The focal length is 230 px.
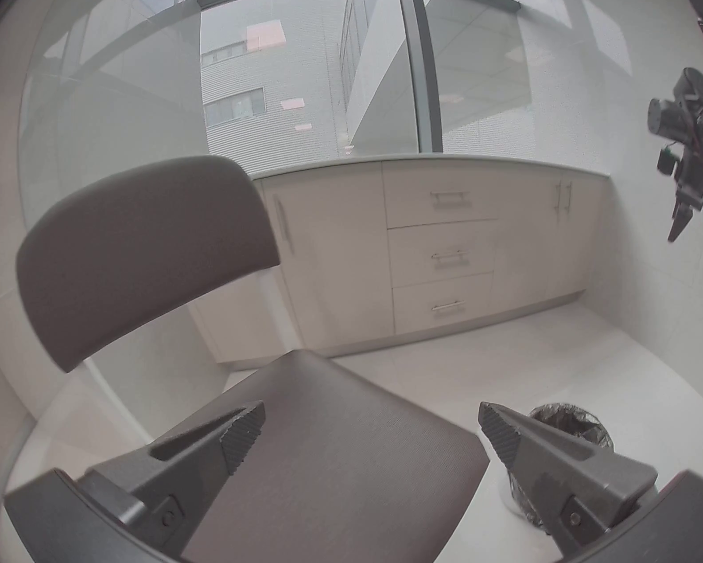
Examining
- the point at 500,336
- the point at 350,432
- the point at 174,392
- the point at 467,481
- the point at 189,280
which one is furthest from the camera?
the point at 500,336

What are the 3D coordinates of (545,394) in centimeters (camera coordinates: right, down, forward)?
(71.1, 41.3, 60.7)

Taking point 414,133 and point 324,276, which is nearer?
point 324,276

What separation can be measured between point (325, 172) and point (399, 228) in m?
0.302

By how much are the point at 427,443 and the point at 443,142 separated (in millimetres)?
1315

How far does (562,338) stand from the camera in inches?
32.48

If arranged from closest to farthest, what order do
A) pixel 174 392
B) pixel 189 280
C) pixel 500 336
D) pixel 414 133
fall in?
pixel 189 280
pixel 174 392
pixel 500 336
pixel 414 133

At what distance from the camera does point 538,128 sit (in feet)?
3.468

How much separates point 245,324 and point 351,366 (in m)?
0.475

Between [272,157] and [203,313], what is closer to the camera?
[203,313]

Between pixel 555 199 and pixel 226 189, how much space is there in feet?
3.878

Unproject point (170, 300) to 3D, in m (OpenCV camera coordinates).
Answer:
(-0.248, 0.023, 0.267)

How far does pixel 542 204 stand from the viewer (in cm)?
75.4

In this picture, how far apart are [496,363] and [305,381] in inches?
33.31

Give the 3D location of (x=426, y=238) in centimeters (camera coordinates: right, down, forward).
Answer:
(26.6, -15.4, 78.0)

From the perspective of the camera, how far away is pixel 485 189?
0.722 metres

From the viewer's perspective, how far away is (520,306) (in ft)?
3.126

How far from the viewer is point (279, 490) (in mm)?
180

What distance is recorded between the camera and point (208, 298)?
0.792 metres

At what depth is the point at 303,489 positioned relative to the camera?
0.595ft

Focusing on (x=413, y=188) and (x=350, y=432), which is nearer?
(x=350, y=432)

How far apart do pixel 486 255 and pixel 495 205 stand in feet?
0.656

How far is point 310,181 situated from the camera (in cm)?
67.7
